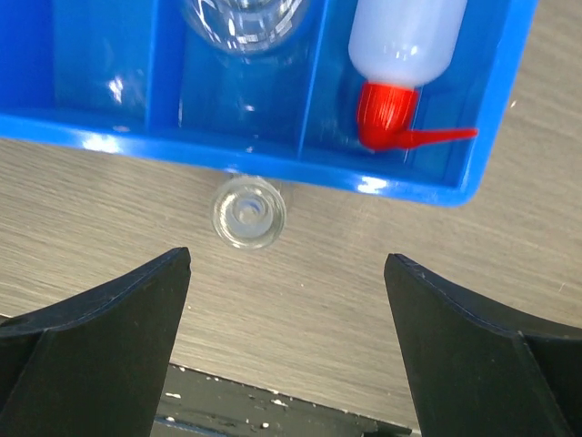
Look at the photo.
Q1. Which way, left or right, is the correct direction to pan the camera to centre the blue bin at x=114, y=76?
A1. Left.

Q2. Ignoring the half of the frame that the white squeeze bottle at x=403, y=40 is in, which half remains to look at, left or right?
A2. Left.

Q3. As the camera sees it, are both 'the gripper isn't right of the white squeeze bottle at x=403, y=40' and 'the white squeeze bottle at x=403, y=40 isn't left of the gripper' true?
A3. Yes.

